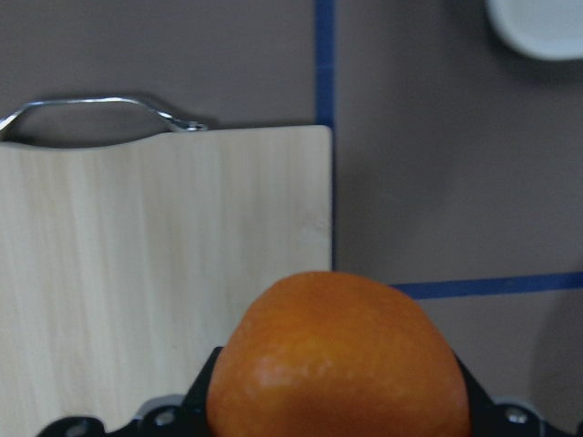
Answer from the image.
estimated depth of point <352, 406> (centimeters)	11
point <449, 252> distance from viewpoint (centimeters)	23
measured depth of point <35, 407> (centimeters)	24
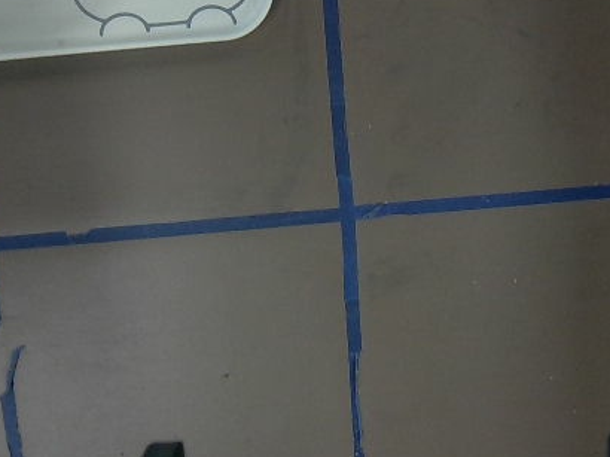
estimated depth of point <524, 167> (centimeters)	48
point <298, 97> distance from viewpoint (centimeters)	46
measured depth of point <222, 256> (centimeters)	48
